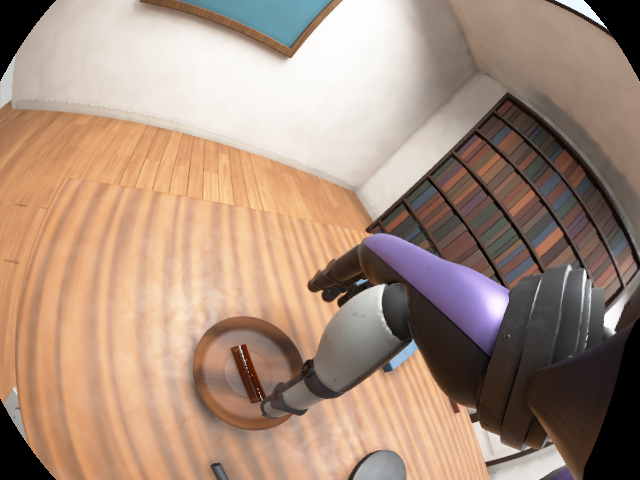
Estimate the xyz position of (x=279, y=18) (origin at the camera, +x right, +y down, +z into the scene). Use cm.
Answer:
(-33.6, -183.8, 108.0)

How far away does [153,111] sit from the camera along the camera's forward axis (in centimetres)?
132.1

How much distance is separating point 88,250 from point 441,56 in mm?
3384

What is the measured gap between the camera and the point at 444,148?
2.436 meters

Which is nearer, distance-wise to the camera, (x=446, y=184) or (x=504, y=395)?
(x=504, y=395)

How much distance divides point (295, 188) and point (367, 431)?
223.0 centimetres

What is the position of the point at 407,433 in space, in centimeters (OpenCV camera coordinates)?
(21.7, 48.0, 34.8)

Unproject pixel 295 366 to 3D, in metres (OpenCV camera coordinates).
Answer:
(-0.041, 0.212, 0.316)

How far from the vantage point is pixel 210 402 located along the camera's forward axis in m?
0.199

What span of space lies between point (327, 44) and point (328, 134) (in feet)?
3.633

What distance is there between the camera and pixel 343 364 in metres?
0.122

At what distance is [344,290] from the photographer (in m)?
0.336

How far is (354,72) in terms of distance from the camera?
1.771 m

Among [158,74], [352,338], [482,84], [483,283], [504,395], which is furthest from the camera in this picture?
[482,84]

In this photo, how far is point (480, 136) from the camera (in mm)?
1720

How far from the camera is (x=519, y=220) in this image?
1.397m

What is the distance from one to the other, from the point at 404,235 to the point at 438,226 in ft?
1.382

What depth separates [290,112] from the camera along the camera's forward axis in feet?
6.490

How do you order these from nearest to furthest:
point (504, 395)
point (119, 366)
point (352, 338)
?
point (504, 395) < point (352, 338) < point (119, 366)

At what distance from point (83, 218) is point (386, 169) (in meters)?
3.430

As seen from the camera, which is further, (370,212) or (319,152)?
(370,212)

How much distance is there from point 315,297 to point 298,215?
5.156 ft

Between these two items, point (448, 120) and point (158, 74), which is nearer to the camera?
point (158, 74)
